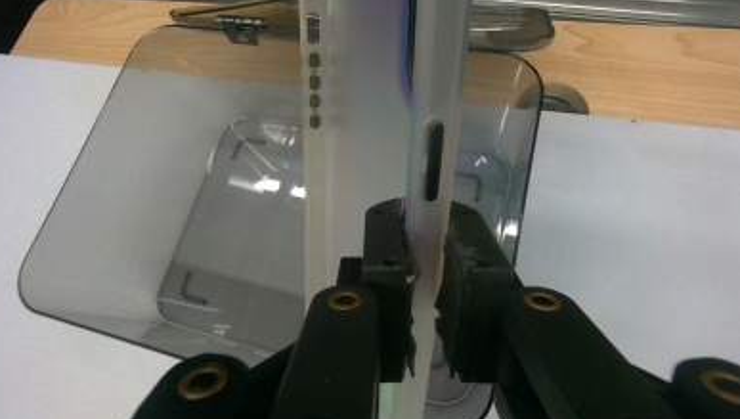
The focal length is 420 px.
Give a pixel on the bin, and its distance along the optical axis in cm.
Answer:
(117, 198), 25.3 cm

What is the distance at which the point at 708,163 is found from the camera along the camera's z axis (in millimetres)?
254

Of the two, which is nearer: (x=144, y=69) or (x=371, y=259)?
(x=371, y=259)

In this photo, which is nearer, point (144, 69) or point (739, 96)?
point (144, 69)

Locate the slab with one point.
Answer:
(375, 83)

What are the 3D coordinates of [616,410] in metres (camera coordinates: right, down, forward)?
(0.029, 0.024, 0.048)

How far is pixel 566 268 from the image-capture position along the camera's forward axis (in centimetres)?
24.9

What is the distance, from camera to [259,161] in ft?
1.044

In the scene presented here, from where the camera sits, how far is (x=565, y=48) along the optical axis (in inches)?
12.68

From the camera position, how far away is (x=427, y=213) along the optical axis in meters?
0.083

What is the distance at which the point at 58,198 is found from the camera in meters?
0.216

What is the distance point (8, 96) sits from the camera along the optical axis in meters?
0.399

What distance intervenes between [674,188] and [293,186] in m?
0.250

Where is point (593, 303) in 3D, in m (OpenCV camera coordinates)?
(0.132, 0.055, 0.240)

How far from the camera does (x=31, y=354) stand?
0.992 ft

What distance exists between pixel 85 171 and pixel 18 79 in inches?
10.81

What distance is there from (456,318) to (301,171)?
24.5cm

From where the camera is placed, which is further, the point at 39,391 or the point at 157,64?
the point at 39,391

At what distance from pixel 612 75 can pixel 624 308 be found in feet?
0.579
